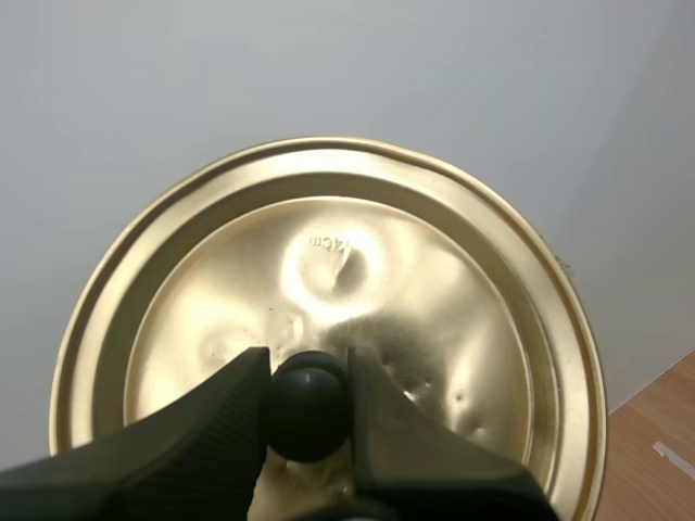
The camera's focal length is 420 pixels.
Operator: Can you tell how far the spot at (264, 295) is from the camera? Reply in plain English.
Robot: The range from the camera to the spot at (264, 295) is 14.4 centimetres.
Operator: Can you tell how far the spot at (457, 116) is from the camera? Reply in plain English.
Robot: The range from the camera to the spot at (457, 116) is 32.2 centimetres.
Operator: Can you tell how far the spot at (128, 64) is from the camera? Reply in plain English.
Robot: The range from the camera to the spot at (128, 64) is 25.2 centimetres.
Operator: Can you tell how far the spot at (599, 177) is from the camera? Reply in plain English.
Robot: The range from the camera to the spot at (599, 177) is 39.7 centimetres.
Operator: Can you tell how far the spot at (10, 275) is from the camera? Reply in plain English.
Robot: The range from the camera to the spot at (10, 275) is 27.2 centimetres.
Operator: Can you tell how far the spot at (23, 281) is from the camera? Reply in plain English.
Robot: The range from the camera to the spot at (23, 281) is 27.6 centimetres.
